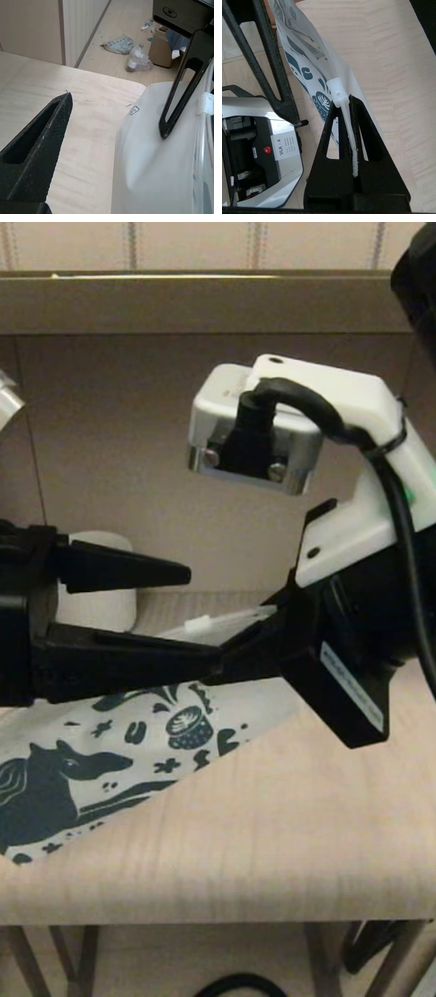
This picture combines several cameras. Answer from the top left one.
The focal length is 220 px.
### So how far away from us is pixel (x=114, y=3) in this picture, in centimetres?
242.5

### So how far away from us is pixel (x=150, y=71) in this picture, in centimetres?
165.7

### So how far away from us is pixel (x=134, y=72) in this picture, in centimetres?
164.0

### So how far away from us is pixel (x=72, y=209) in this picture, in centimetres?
27.2

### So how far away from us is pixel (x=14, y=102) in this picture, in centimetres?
37.1

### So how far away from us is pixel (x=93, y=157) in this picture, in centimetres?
31.9

